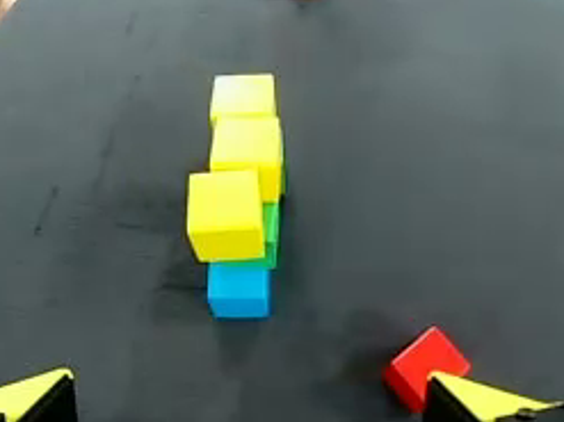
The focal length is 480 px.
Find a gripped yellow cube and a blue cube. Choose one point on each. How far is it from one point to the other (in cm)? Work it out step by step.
Gripped yellow cube: pixel (238, 96), depth ≈ 23.6 cm
Blue cube: pixel (238, 286), depth ≈ 24.4 cm
Gap across the image ≈ 9.6 cm
Depth gap = 24.4 - 23.6 = 0.8 cm
Distance = √(gap across the image² + depth gap²) = √(9.6² + 0.8²) = 9.6 cm
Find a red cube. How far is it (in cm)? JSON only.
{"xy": [432, 352], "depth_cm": 21.7}
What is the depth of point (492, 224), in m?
0.283
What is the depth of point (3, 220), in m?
0.322
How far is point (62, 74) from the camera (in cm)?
40.5
